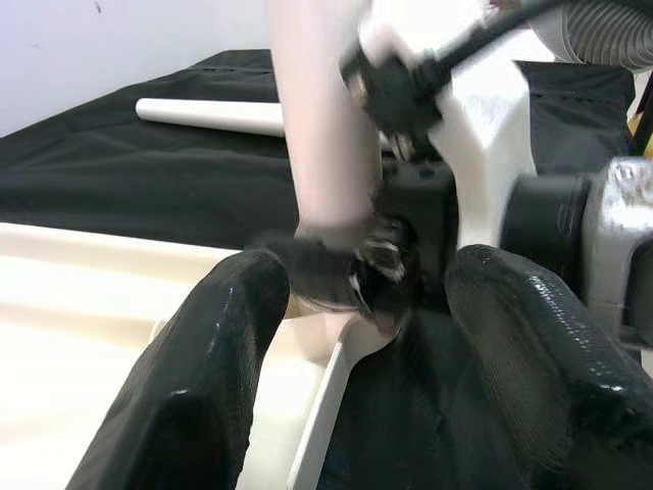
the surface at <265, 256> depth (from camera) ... 10 centimetres.
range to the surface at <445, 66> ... 10 centimetres.
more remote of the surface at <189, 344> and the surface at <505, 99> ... The surface at <505, 99>.
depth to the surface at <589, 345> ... 6 centimetres.
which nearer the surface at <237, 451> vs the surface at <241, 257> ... The surface at <237, 451>.
